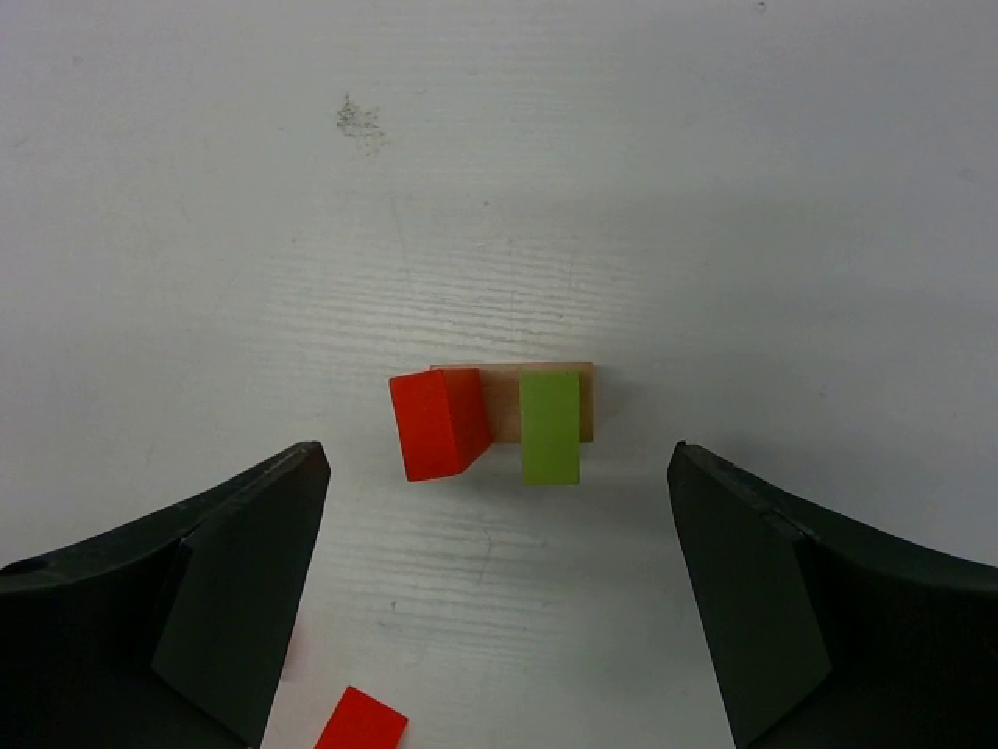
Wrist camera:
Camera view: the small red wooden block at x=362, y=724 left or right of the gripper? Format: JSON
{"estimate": "left"}
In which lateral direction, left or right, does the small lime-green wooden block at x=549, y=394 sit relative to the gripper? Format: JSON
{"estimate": "right"}
